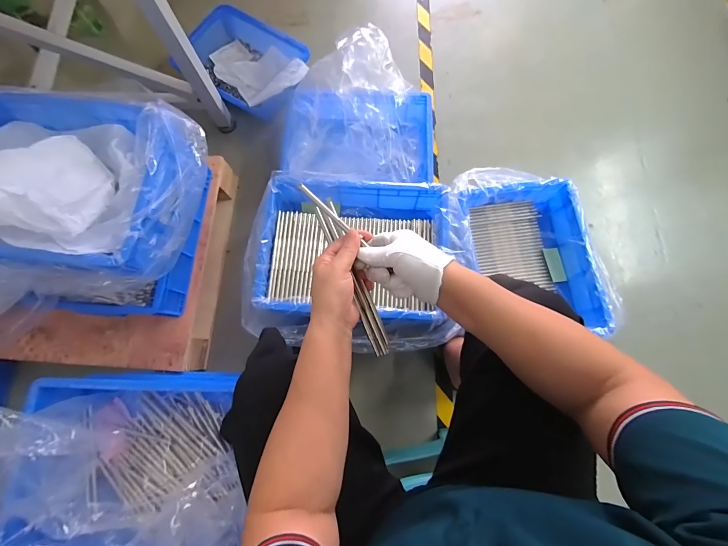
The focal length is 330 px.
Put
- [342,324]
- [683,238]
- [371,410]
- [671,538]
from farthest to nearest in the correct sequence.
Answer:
[683,238] > [371,410] > [342,324] > [671,538]

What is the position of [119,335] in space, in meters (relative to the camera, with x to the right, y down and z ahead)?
(-0.587, 0.150, 0.788)

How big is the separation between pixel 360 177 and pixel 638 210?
80.8 cm

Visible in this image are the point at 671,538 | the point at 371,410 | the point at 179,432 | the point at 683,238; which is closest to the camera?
the point at 671,538

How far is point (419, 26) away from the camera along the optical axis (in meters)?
1.13

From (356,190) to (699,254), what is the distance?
978mm

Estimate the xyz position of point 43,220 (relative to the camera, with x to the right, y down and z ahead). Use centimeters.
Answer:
(-52.3, -8.6, 53.7)

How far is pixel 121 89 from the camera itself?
3.773 feet

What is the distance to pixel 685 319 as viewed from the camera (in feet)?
3.22

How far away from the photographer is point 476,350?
1.516 ft

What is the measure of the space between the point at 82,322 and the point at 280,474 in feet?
2.50

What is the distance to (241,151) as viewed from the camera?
1.00 m

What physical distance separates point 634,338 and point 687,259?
0.31 meters

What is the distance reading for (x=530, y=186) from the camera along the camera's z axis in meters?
0.85

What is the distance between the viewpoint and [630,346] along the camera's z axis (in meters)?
1.11

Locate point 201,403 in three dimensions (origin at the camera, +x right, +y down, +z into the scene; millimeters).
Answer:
(-311, 250, 630)

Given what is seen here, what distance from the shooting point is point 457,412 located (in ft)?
1.60

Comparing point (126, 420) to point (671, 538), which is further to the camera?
point (126, 420)

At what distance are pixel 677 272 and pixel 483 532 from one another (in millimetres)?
1071

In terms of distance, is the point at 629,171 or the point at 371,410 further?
the point at 629,171

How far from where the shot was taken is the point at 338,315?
374 mm

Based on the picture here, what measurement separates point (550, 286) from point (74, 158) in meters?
1.08
